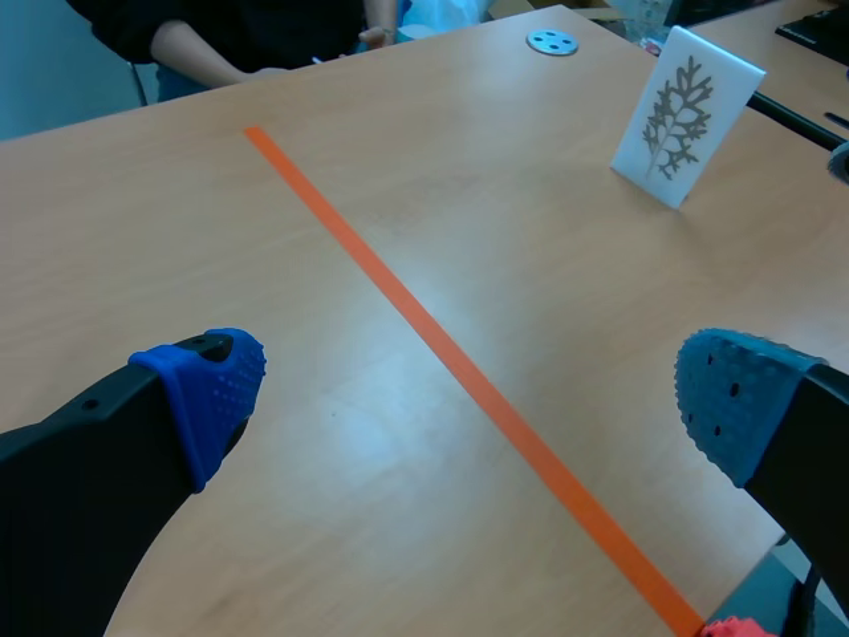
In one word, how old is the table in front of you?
Unknown
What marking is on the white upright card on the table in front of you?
It has a grey-brown branching, plant-like design on it.
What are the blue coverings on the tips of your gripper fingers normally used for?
They are normally used to improve grip on the things being held.
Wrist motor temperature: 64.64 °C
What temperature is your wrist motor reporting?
64.64 °C
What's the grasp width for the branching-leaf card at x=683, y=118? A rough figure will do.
9 centimetres.
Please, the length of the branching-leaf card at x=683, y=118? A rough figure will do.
15 centimetres.
